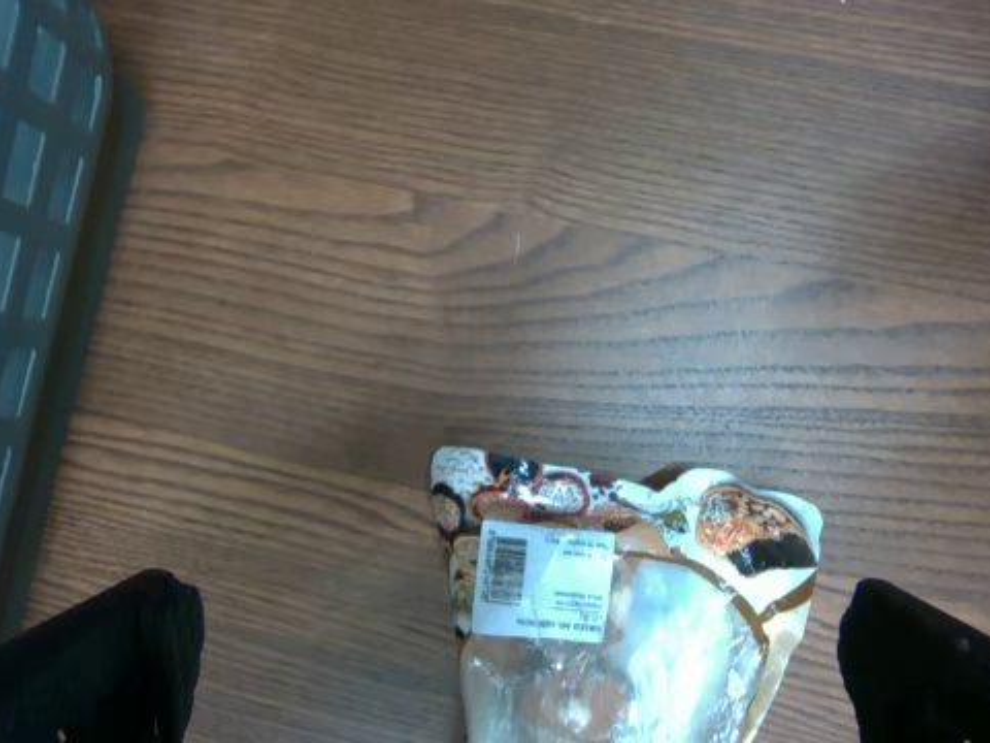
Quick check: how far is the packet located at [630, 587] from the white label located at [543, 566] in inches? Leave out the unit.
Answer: 1.3
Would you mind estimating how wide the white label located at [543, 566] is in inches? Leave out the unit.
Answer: 1.9
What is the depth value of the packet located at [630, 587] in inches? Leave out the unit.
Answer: 9.8
